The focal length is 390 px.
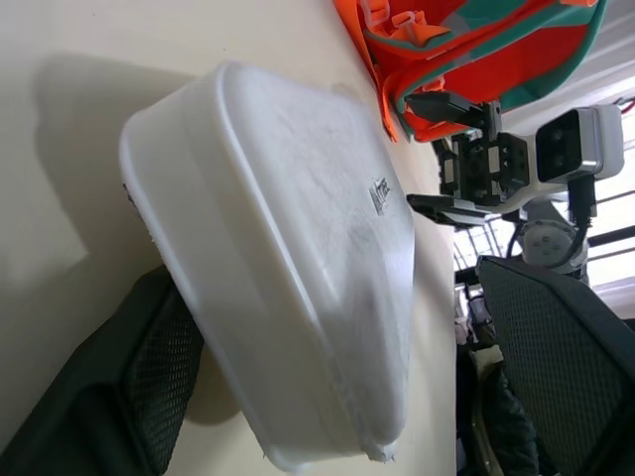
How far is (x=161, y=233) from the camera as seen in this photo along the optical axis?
7.0 cm

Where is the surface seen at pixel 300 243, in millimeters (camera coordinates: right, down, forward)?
(-3, 1, 67)

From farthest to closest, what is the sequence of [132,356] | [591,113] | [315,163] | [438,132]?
1. [438,132]
2. [591,113]
3. [315,163]
4. [132,356]

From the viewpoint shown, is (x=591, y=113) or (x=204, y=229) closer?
(x=204, y=229)

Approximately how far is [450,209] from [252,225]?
0.824ft

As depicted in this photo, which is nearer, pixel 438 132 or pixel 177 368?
pixel 177 368

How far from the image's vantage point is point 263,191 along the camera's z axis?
65 millimetres

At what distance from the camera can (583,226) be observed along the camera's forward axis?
0.275 m

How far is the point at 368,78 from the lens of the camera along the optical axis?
364 millimetres

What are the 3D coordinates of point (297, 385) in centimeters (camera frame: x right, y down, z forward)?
(-0.4, 2.7, 7.2)

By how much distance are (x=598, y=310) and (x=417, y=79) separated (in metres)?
0.363

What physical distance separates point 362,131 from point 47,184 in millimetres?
110

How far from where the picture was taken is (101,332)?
63 millimetres

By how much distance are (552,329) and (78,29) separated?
0.118 meters

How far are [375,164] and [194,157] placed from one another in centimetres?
10.1

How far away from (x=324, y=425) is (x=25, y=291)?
6.0 cm

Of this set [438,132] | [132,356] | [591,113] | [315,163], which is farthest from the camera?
[438,132]

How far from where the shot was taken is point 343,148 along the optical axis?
115 mm

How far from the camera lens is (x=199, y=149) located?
0.214ft

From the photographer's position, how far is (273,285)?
6.6cm

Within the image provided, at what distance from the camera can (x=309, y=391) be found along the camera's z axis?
0.235 ft

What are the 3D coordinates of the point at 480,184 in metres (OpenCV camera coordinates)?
(0.127, -0.043, 0.303)
